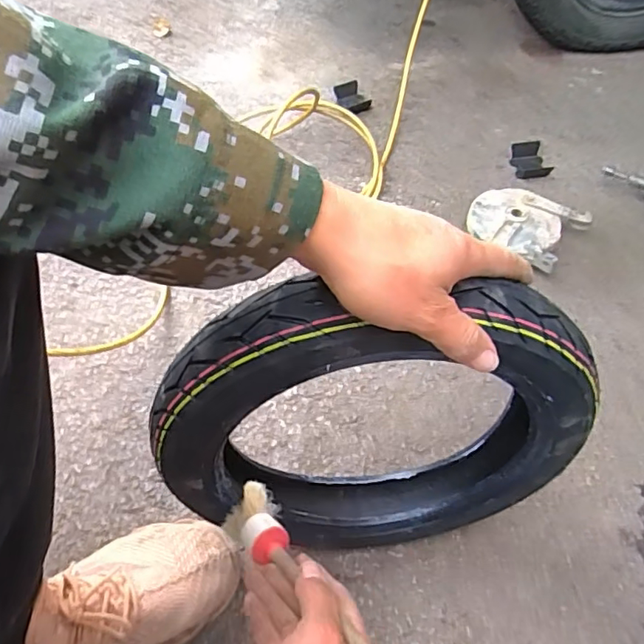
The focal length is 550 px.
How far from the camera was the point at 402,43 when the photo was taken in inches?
42.90

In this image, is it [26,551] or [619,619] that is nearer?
[26,551]

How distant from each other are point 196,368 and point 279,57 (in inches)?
35.89

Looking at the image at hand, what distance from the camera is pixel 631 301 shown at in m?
0.736

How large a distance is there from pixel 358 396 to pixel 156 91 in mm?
507

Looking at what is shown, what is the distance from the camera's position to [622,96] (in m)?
0.962

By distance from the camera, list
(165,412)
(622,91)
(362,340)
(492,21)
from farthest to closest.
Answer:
(492,21), (622,91), (165,412), (362,340)

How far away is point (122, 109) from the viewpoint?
22.2 cm

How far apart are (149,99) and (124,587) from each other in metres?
0.448

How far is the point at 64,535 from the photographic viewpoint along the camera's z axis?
1.984 ft

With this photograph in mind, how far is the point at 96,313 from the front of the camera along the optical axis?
774 millimetres

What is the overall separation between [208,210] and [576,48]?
1.091 meters

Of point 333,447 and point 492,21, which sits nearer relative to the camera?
point 333,447

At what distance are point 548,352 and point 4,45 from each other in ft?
1.066

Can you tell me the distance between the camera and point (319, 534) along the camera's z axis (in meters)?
0.540

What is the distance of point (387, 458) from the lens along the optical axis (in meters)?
0.638

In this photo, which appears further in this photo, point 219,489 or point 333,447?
point 333,447

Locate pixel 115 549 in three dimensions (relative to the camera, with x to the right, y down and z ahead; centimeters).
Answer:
(-20.6, 22.8, 55.3)

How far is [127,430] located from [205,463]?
293 mm

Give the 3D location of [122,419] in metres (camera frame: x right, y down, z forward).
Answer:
(-0.245, 0.119, 0.680)

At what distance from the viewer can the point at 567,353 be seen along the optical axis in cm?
36.5

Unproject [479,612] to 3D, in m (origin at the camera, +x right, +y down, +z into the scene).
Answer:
(0.155, 0.286, 0.544)

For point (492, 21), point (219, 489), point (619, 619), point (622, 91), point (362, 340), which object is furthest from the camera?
point (492, 21)
